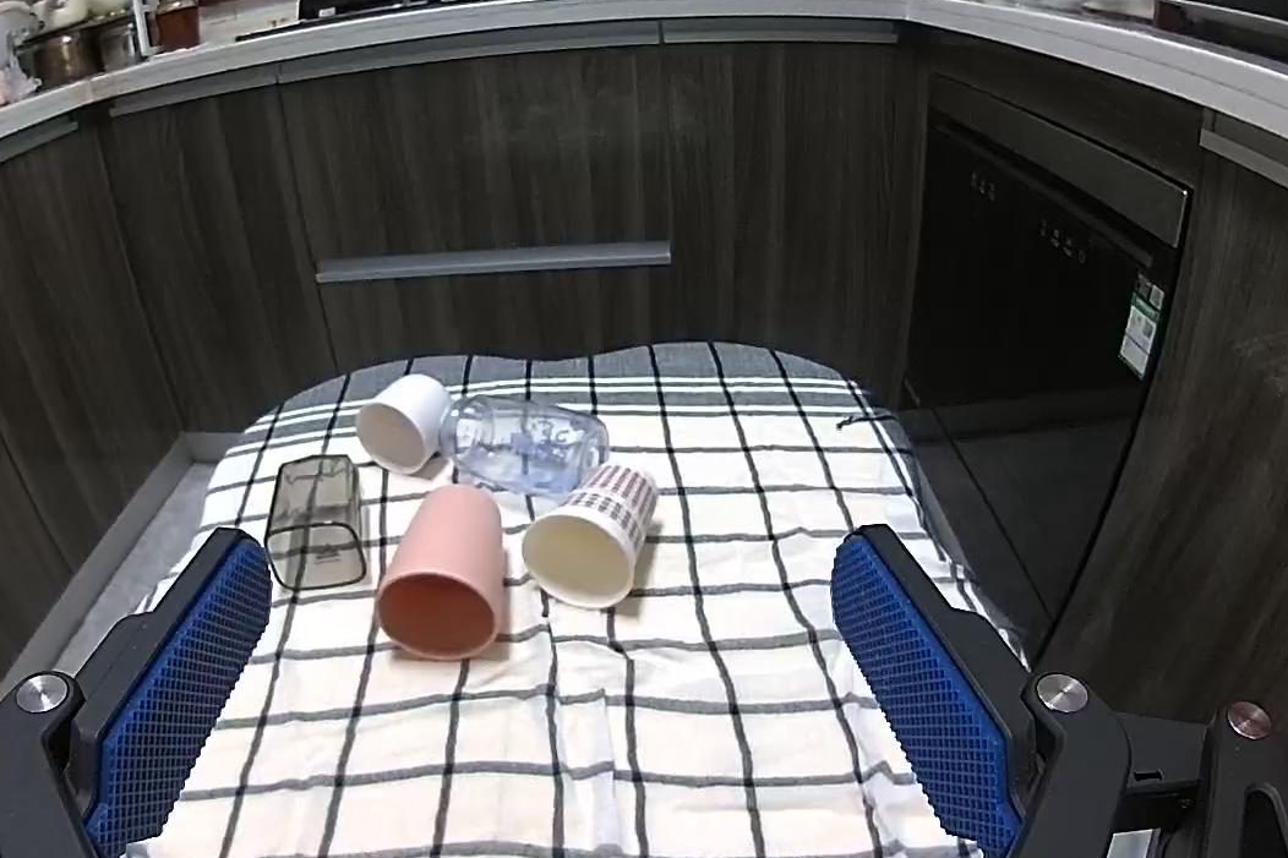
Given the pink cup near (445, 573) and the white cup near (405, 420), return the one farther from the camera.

The white cup, I'd say.

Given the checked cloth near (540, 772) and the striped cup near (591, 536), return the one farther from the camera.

The striped cup, I'd say.

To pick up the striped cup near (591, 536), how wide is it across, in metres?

0.069 metres, roughly.

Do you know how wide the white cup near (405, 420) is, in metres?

roughly 0.086 metres

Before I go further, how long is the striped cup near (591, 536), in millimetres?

Probably 100 millimetres.

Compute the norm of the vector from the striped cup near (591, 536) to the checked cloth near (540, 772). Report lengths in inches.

My estimate is 5.9 inches.

